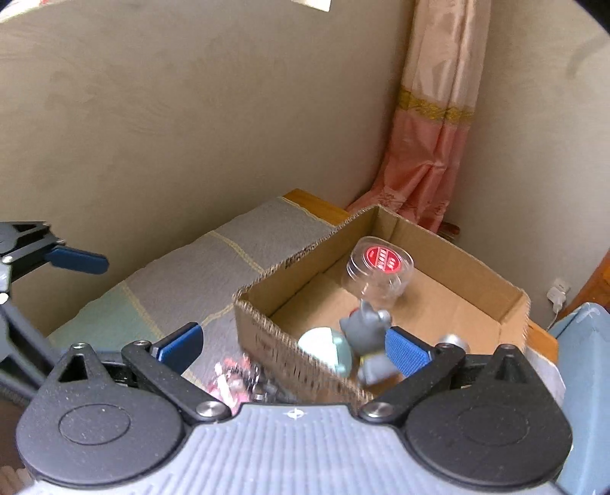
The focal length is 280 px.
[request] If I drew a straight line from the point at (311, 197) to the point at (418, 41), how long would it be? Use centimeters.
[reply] about 55.0cm
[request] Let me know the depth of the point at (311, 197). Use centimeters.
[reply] about 50.8cm
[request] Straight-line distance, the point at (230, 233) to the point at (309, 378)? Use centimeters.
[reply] about 26.6cm
